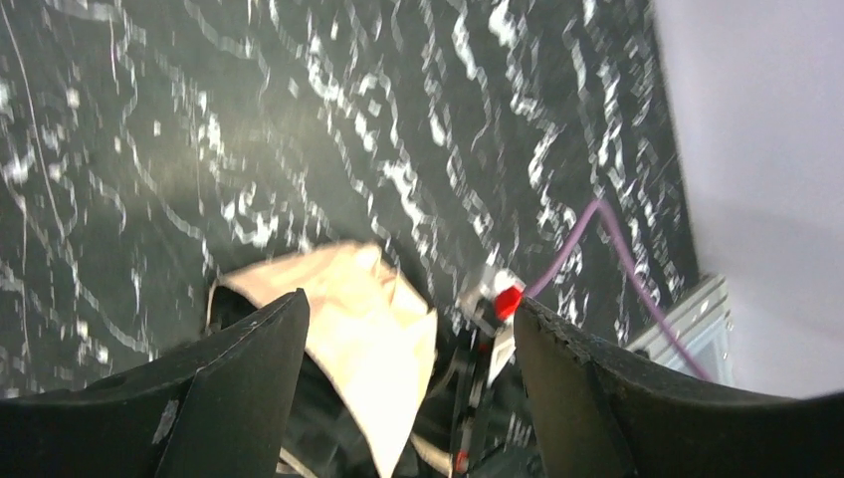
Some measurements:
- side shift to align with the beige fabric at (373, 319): 22 millimetres to the left
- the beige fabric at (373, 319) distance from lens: 263 millimetres
